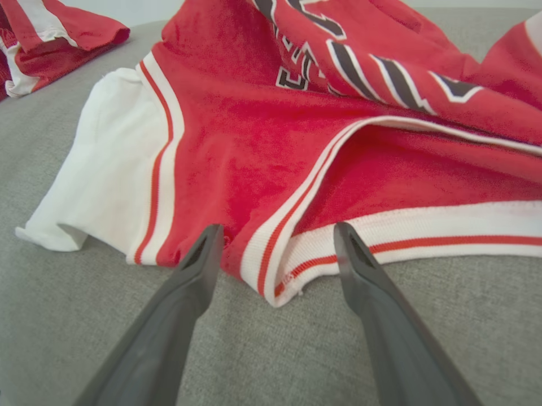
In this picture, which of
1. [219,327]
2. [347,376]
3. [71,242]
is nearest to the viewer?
[347,376]

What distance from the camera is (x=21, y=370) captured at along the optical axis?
0.126 metres

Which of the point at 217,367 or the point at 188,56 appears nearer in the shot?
the point at 217,367

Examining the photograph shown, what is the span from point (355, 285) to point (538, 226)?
79 mm

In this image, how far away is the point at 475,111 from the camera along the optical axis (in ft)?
0.350

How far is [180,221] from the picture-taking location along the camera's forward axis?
0.453 feet

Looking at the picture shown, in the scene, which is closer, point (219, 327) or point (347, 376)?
point (347, 376)

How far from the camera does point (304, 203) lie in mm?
113

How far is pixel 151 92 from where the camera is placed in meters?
0.205

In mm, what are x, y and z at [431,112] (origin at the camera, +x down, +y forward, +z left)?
(-38, 114, -68)

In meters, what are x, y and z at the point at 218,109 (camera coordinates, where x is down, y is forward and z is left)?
(-0.057, 0.177, 0.032)

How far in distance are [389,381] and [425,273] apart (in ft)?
0.171

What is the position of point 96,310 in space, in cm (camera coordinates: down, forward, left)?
(5.2, 13.5, 8.5)

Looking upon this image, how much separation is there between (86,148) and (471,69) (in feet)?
0.769

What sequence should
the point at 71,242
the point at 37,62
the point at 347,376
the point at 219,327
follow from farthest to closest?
the point at 37,62, the point at 71,242, the point at 219,327, the point at 347,376

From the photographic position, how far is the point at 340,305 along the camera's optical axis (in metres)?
0.100

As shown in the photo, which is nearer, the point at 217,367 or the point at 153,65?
the point at 217,367

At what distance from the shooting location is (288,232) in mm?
108

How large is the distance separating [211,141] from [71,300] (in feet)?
0.368

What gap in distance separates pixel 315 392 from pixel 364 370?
0.71 inches

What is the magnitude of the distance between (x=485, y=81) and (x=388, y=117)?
2.20 inches

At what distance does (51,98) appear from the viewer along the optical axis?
0.342 metres

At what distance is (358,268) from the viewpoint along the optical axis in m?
0.083
